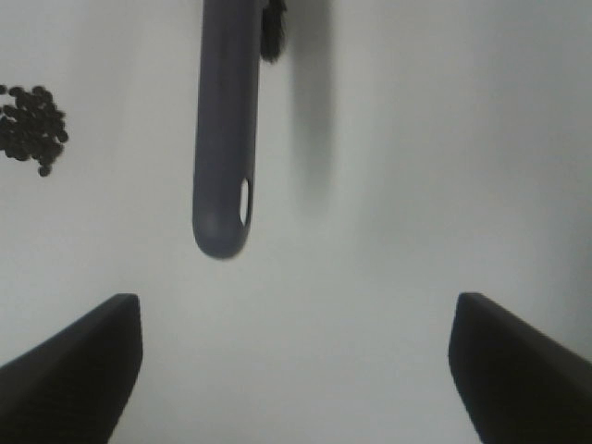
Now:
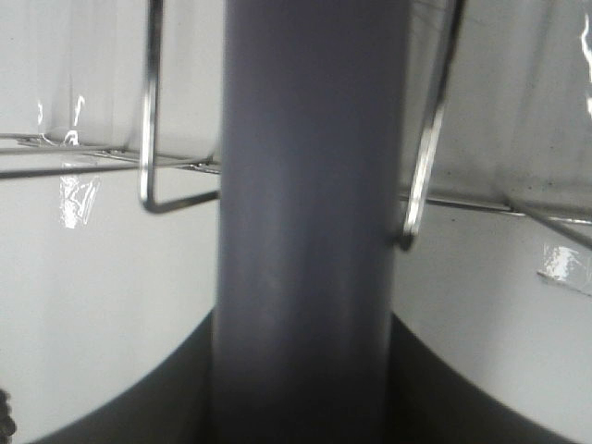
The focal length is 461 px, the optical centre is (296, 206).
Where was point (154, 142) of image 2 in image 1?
out of view
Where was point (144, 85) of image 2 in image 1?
out of view
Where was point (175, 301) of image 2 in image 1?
[182, 25]
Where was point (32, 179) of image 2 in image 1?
out of view
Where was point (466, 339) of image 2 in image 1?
[332, 18]
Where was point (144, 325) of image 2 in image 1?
[163, 43]
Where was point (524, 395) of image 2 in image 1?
[360, 43]
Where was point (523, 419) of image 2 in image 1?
on the gripper
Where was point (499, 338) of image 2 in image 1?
[346, 14]
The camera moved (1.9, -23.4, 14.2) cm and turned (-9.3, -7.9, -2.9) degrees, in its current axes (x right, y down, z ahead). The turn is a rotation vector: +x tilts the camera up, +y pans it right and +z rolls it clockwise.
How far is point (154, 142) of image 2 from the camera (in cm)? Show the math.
In image 1: out of view, so can't triangulate
Depth by eye: about 17.7 cm
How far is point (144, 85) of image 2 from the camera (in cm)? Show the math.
In image 1: out of view, so can't triangulate
Depth by eye: about 17.2 cm
